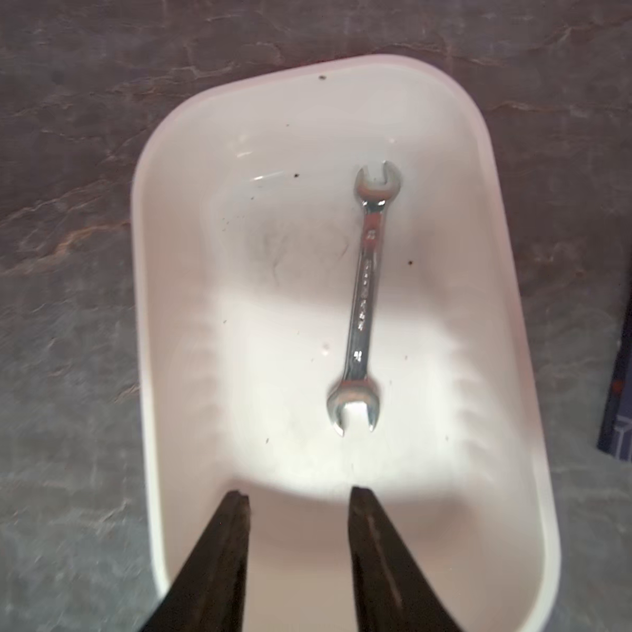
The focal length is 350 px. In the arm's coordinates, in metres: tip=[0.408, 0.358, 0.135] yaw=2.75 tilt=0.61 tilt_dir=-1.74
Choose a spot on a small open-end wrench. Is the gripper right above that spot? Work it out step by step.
Small open-end wrench: pixel (354, 391)
Going straight down, the gripper lands at: (325, 431)
Error right in the image: about 0.017 m
Error up in the image: about 0.022 m
Image right, in the arm's axes = (cos(yaw), sin(yaw)) = (cos(2.75), sin(2.75)) = (-0.924, 0.382)
Image up, in the arm's axes = (-sin(yaw), cos(yaw)) = (-0.382, -0.924)
Move = error right * image right + error up * image up = 0.017 * (-0.924, 0.382) + 0.022 * (-0.382, -0.924) = (-0.024, -0.014) m
Goal = tip + move = (0.408, 0.358) + (-0.024, -0.014) = (0.384, 0.344) m
Distance to move = sqrt((-0.024)^2 + (-0.014)^2) = 0.028 m
Lined up (within 0.02 m)? 0.028 >= 0.02, so no
